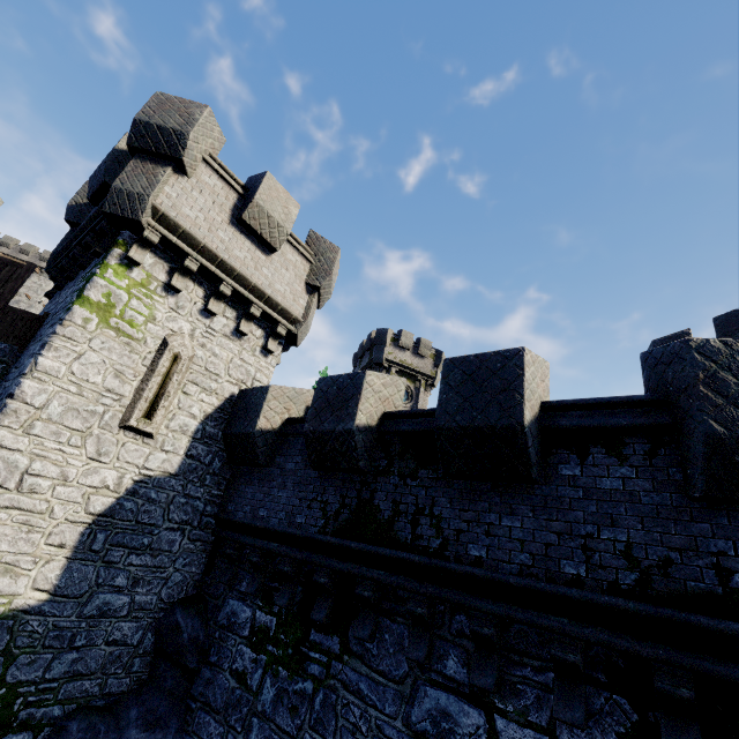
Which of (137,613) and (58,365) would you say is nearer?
(58,365)

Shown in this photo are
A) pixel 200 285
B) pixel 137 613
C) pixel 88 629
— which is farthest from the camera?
pixel 200 285

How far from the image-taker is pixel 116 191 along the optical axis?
26.8 ft

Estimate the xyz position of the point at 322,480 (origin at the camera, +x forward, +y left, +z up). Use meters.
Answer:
(7.59, 0.96, -2.29)

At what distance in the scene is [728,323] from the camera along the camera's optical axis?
38.7ft

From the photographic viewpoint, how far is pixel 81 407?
23.8ft

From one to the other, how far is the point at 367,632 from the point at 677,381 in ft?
18.9

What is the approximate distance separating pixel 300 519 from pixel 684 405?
6509 millimetres

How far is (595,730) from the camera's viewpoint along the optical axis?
4133mm

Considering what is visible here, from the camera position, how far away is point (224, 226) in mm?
9758

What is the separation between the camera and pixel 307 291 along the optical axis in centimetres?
1193

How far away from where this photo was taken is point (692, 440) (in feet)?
13.8

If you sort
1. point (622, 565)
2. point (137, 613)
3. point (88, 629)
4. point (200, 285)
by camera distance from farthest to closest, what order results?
point (200, 285)
point (137, 613)
point (88, 629)
point (622, 565)

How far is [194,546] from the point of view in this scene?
340 inches

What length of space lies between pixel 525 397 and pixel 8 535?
8706mm

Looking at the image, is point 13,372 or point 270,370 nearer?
point 13,372

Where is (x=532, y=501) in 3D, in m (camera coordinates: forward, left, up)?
(5.13, -2.27, -1.84)

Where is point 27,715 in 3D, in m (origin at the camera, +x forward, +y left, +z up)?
(6.18, 5.72, -5.78)

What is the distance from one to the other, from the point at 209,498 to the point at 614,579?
27.3 ft

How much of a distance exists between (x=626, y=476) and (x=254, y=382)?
28.9 feet

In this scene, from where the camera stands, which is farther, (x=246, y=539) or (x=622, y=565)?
(x=246, y=539)

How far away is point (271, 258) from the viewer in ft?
35.8

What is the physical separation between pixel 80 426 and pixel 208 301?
13.1 ft
